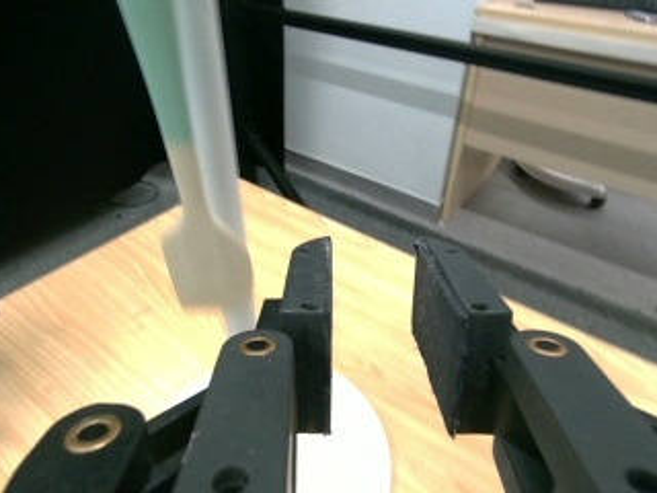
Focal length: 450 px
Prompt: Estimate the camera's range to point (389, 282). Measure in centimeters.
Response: 56.1 cm

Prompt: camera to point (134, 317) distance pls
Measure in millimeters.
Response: 513 mm

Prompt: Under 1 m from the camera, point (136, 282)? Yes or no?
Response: Yes

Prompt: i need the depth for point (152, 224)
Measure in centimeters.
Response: 65.2 cm

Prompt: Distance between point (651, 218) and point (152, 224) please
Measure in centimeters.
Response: 188.0 cm

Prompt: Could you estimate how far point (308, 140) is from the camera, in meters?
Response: 1.869 m

